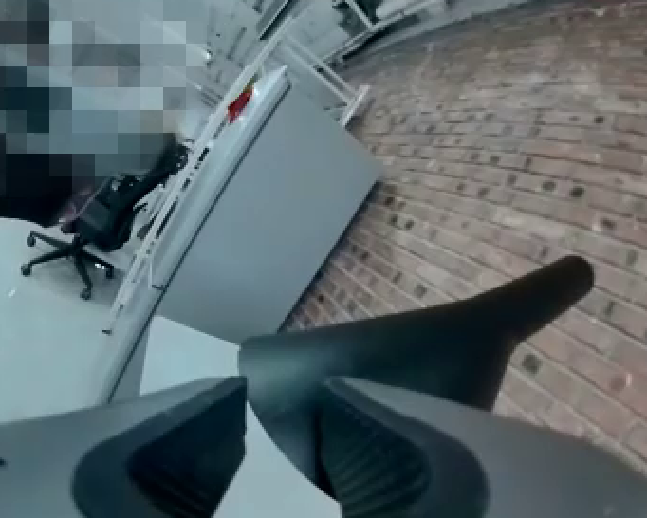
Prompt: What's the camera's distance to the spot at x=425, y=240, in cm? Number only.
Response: 89.8

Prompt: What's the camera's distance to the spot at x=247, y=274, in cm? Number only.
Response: 99.7

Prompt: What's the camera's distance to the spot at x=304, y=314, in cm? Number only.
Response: 118.1

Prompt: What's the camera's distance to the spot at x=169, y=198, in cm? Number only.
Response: 124.3

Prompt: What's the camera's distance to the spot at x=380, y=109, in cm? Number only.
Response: 140.6

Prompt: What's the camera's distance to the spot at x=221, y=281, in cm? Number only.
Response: 96.1

